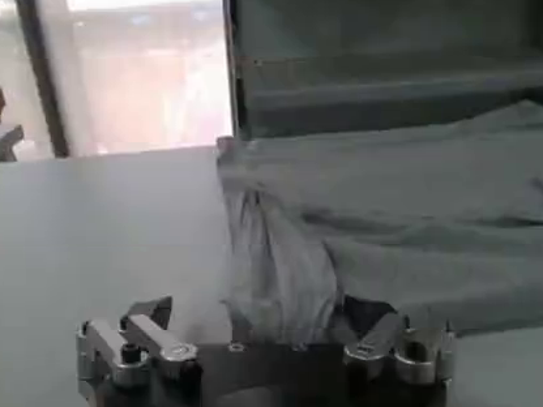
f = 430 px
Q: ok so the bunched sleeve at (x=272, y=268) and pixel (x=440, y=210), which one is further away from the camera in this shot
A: pixel (x=440, y=210)
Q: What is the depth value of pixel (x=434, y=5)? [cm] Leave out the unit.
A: 134.2
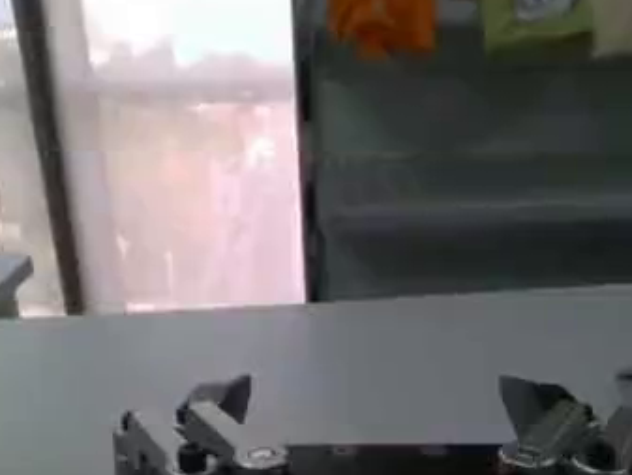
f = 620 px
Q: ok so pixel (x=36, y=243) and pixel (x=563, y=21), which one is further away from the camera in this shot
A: pixel (x=36, y=243)
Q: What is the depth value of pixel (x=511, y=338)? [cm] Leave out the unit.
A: 52.2
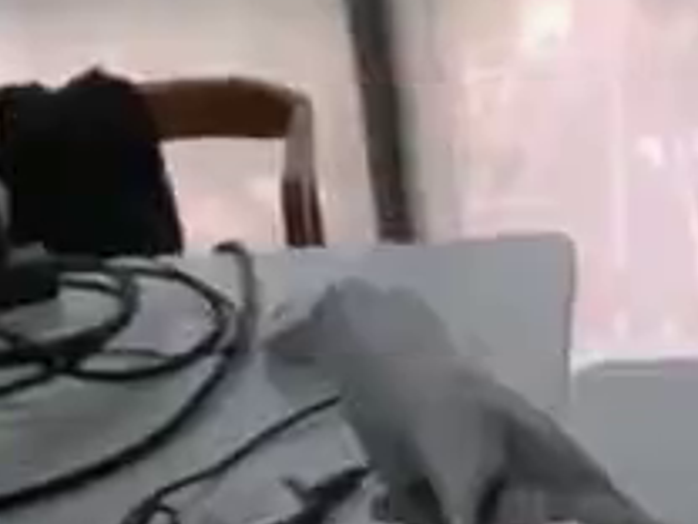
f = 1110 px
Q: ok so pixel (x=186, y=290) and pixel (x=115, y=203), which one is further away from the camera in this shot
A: pixel (x=115, y=203)
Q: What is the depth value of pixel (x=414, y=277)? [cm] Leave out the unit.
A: 76.7
